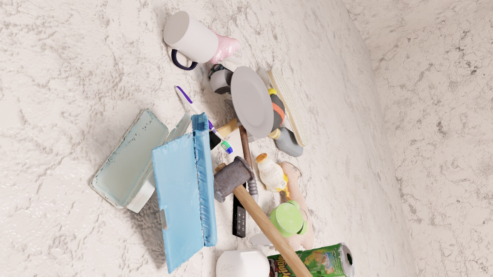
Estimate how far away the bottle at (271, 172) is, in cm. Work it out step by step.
Edges: (260, 153), (280, 191)
True span across the line of sight ~ 11.3 cm
Span in the image = sqrt((280 - 260)**2 + (191 - 153)**2) = 43 px
Focal length ~ 350 px
Distance from the camera = focal length * true span / span in the image = 350 * 11.3 / 43 = 92.0 cm
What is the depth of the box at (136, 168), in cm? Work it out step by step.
Edges: (186, 113), (116, 207)
True span across the line of sight ~ 19.7 cm
Span in the image = sqrt((186 - 116)**2 + (207 - 113)**2) = 117 px
Distance from the camera = focal length * true span / span in the image = 350 * 19.7 / 117 = 58.9 cm
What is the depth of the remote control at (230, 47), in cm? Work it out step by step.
Edges: (216, 34), (244, 64)
True span across the line of sight ~ 11.2 cm
Span in the image = sqrt((244 - 216)**2 + (64 - 34)**2) = 41 px
Distance from the camera = focal length * true span / span in the image = 350 * 11.2 / 41 = 95.6 cm
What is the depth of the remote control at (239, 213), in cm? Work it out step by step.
Edges: (234, 193), (234, 235)
True span across the line of sight ~ 9.7 cm
Span in the image = 235 - 193 = 42 px
Distance from the camera = focal length * true span / span in the image = 350 * 9.7 / 42 = 80.8 cm
